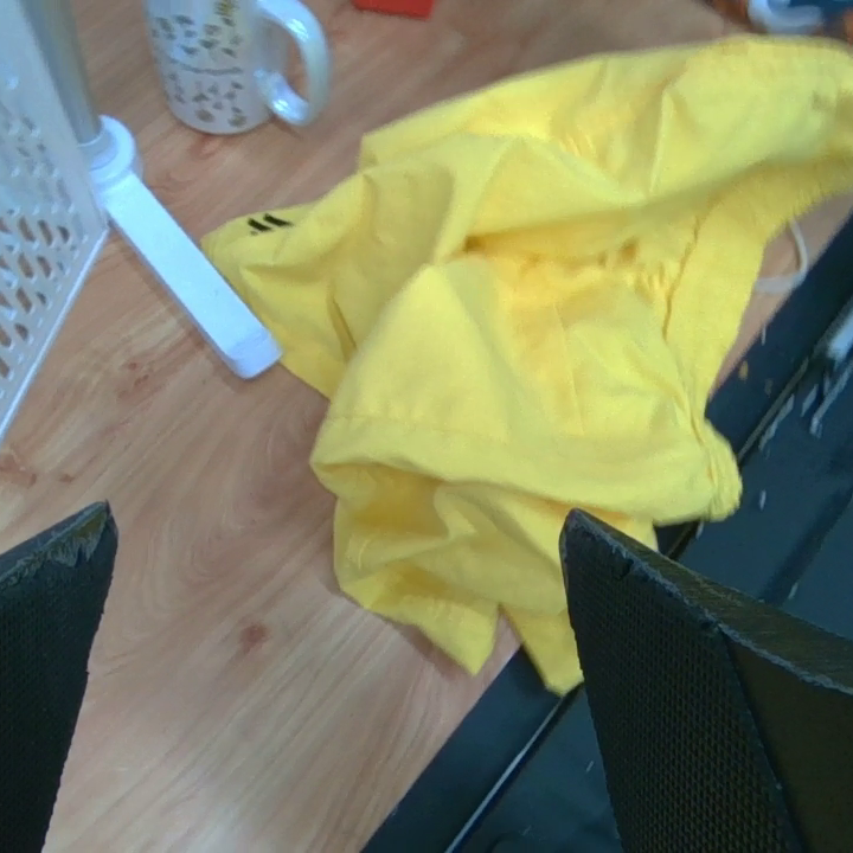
**Question:** To get the mug at pixel (217,37) farther from the gripper, should someone slide it right or left in the camera image?
a. right
b. left
**Answer:** b. left

**Question:** To slip past the mug at pixel (217,37) without contact, should the gripper travel along the left or right part of the frame?
a. right
b. left
**Answer:** a. right

